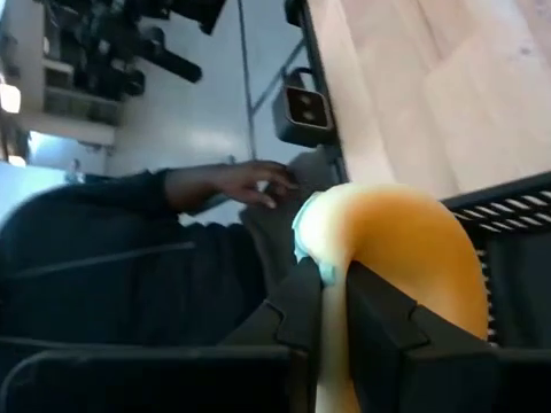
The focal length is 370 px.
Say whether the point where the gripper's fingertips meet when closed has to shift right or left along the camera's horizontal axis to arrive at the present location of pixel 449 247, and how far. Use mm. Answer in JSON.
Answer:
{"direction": "right", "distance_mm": 42}

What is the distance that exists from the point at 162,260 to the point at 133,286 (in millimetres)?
57

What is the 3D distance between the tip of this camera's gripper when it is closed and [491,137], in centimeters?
16.2

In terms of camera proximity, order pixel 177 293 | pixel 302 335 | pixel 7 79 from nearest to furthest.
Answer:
pixel 302 335 → pixel 177 293 → pixel 7 79

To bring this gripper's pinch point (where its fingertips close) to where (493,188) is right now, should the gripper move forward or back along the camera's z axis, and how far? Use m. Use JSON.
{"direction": "forward", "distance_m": 0.043}

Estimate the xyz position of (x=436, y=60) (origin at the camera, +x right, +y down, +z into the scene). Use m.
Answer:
(0.112, -0.102, 0.252)

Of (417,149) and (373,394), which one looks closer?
(373,394)

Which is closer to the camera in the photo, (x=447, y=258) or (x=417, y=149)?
(x=447, y=258)

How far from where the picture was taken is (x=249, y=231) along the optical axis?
674mm

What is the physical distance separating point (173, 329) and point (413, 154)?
45.4cm

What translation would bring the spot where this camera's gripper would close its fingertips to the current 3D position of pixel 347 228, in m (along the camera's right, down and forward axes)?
(0.005, -0.013, -0.006)

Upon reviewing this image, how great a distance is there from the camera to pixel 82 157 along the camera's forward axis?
4094 mm

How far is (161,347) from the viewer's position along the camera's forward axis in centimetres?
55.1

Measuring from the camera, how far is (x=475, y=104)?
222 mm

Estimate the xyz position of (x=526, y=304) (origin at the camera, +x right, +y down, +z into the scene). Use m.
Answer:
(0.128, 0.050, 0.182)

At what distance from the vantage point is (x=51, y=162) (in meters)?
3.98

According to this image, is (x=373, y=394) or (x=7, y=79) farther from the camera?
(x=7, y=79)

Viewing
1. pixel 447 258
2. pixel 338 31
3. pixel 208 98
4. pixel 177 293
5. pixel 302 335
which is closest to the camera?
pixel 302 335

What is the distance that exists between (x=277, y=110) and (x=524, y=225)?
0.716 ft

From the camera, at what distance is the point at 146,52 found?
61.5cm

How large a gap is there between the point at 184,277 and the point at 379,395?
56.1 cm

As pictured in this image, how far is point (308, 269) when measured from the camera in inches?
3.75

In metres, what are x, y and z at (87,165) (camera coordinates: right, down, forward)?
(-2.028, -0.441, 4.100)

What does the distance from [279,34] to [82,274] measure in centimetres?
188.9

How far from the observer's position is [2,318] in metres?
0.54

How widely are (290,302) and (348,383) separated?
30mm

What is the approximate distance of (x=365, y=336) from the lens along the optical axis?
75 millimetres
